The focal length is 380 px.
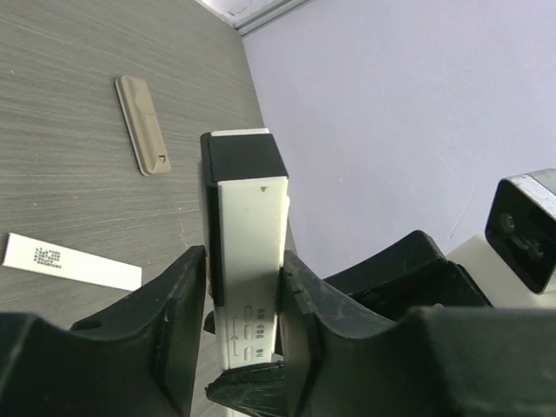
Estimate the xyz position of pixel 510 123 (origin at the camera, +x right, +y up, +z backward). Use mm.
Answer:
(423, 155, -720)

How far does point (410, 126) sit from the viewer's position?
78.3cm

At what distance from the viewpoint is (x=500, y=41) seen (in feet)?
2.36

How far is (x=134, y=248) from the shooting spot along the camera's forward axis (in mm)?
423

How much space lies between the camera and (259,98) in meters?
0.90

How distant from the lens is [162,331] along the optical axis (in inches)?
3.09

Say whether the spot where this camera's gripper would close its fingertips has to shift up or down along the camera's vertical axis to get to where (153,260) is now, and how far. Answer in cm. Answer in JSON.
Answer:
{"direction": "down", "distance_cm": 4.4}

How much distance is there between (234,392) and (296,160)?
2.440ft

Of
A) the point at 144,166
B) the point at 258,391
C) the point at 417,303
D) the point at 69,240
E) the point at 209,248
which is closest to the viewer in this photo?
the point at 209,248

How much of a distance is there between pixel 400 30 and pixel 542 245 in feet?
2.42

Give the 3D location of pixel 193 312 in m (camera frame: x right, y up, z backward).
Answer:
(-0.028, -0.035, -0.123)

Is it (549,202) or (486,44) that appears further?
(486,44)

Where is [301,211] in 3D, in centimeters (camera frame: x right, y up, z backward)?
(5.2, -0.7, -86.9)

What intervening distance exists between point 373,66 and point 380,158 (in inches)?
7.60

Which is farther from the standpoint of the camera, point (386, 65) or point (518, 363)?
point (386, 65)

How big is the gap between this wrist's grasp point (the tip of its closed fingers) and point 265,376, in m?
0.05

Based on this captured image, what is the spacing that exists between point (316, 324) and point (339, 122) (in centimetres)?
79.6

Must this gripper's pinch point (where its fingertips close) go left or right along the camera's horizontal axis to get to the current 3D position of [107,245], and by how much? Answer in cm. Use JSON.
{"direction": "left", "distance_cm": 16.8}

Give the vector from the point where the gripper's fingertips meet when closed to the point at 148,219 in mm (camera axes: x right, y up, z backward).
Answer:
(-146, 5, -307)

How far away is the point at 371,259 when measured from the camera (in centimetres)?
20.5

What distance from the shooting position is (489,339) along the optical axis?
0.113 feet

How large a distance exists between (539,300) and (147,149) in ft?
1.37

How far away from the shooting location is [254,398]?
0.514ft

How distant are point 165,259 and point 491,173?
2.027ft

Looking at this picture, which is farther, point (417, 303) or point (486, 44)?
point (486, 44)

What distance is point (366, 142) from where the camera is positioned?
2.675ft

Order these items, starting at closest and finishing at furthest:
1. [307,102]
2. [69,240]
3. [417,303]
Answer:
[417,303] < [69,240] < [307,102]
